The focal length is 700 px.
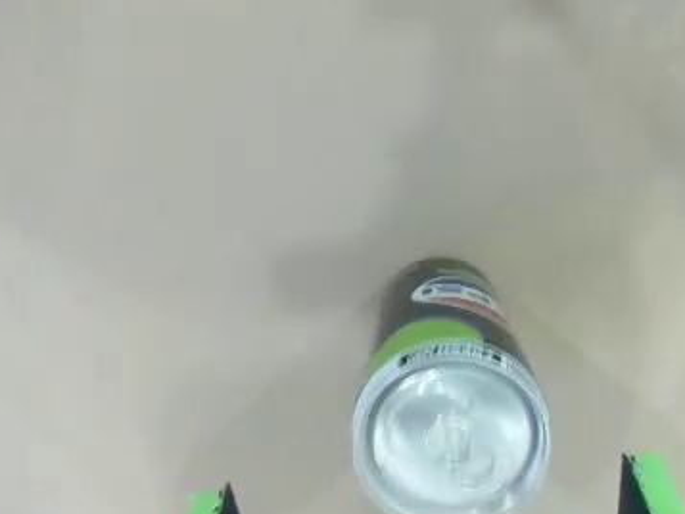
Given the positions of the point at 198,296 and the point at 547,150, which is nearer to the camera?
the point at 547,150

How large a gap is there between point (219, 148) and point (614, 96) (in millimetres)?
177

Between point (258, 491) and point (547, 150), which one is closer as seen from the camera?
point (547, 150)

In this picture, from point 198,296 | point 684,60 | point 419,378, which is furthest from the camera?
point 198,296

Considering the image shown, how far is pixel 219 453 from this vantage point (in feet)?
1.11

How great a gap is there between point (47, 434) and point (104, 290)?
9.3cm

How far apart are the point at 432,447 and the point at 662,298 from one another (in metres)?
0.18

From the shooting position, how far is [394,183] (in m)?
0.30

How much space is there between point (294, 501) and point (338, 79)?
0.21 meters

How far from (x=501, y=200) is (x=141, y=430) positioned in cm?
21.2

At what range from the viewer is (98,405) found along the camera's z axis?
34.2cm

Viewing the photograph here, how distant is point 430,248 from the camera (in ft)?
1.01

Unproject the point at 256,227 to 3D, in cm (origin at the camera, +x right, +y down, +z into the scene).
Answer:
(-3.9, -1.3, 31.5)

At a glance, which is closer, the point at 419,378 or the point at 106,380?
the point at 419,378

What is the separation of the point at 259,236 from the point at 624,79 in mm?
178

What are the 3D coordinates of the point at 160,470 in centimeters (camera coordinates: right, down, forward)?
(-9.7, 11.1, 34.5)

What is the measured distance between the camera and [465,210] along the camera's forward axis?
0.994 feet

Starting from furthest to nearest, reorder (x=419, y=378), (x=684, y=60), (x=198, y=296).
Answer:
(x=198, y=296)
(x=684, y=60)
(x=419, y=378)

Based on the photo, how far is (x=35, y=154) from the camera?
31.9cm

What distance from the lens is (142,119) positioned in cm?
31.0

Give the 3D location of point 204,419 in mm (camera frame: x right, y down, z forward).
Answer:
(-69, 80, 337)

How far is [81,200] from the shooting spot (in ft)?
1.05

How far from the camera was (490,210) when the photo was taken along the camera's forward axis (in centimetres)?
30.2
